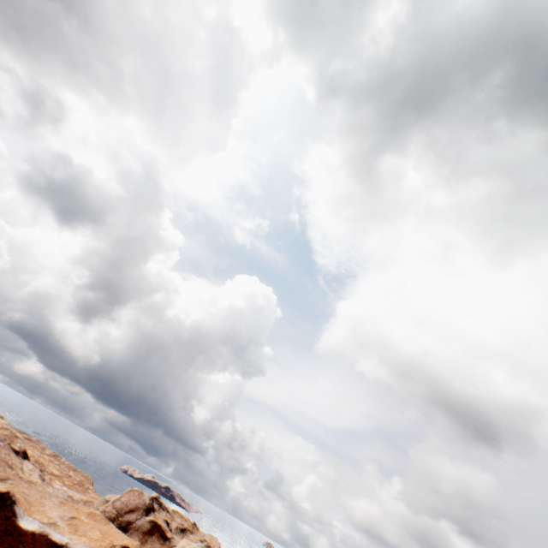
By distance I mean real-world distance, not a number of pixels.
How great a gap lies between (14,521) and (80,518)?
7.91 meters

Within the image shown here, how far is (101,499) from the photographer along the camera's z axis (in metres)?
41.4

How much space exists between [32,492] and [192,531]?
39.4 m

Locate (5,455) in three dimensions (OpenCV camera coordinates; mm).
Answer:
(-27293, 18413, 27859)

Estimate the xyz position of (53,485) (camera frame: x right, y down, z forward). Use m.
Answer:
(-25.18, 24.11, 31.30)

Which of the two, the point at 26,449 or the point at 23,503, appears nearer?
the point at 23,503

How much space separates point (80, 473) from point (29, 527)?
40.4 metres

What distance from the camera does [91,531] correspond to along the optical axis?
24.2 metres

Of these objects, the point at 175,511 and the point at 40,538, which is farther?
the point at 175,511

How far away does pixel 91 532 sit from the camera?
24.1 metres

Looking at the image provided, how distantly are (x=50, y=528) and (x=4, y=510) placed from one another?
13.1 feet

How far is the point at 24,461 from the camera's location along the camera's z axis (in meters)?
30.0

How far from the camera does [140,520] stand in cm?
3784

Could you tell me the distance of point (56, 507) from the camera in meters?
25.6

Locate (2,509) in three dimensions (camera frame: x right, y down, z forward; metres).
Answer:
(-19.02, 16.51, 19.17)

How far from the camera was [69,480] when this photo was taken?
1785 inches

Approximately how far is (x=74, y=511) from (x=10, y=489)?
9181 millimetres

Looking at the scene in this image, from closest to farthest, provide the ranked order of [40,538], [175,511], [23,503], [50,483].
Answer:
[40,538]
[23,503]
[50,483]
[175,511]

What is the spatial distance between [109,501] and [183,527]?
18.6 m

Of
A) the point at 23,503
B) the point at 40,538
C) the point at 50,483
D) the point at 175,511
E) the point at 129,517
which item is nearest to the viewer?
the point at 40,538

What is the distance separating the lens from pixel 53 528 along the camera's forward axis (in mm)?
21609

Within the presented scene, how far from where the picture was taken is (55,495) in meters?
27.8

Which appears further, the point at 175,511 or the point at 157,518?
the point at 175,511
